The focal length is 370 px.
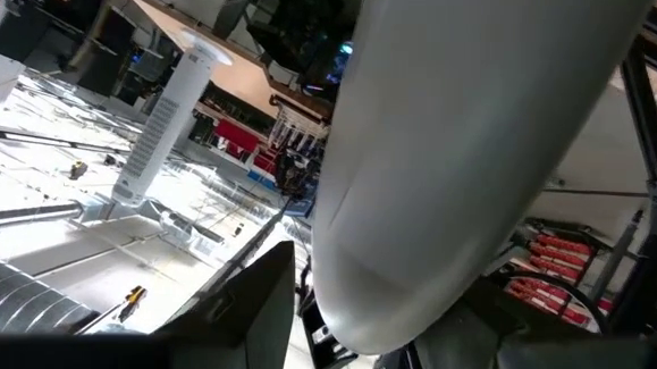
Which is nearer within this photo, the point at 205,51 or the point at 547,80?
the point at 547,80

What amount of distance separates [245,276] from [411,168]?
40mm

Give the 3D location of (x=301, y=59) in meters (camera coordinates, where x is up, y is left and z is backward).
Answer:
(0.819, 0.180, -2.424)

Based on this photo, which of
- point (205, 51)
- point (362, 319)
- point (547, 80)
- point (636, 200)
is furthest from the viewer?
point (636, 200)

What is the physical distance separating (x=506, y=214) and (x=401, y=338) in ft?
0.131

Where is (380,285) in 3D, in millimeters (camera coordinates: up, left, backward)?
(-22, -11, -78)

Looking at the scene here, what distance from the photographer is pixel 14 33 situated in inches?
121.72

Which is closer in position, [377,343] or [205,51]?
[377,343]

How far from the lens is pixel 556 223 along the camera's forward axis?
4622 millimetres

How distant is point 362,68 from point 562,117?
35 mm

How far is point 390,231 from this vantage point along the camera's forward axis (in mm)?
73

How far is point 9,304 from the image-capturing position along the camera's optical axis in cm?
205.2

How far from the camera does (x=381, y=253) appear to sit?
0.076m

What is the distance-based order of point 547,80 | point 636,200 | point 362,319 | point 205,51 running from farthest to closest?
point 636,200 → point 205,51 → point 362,319 → point 547,80

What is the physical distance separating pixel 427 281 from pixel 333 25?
276.9 cm

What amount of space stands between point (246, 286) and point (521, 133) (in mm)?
55

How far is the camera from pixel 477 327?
0.220 ft

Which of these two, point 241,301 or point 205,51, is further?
point 205,51

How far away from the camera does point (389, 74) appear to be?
0.218 feet

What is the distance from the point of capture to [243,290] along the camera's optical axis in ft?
0.226

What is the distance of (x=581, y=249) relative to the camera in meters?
4.147

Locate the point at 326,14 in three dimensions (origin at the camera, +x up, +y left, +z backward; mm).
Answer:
(1126, 16, -2446)

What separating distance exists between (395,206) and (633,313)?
0.624 metres
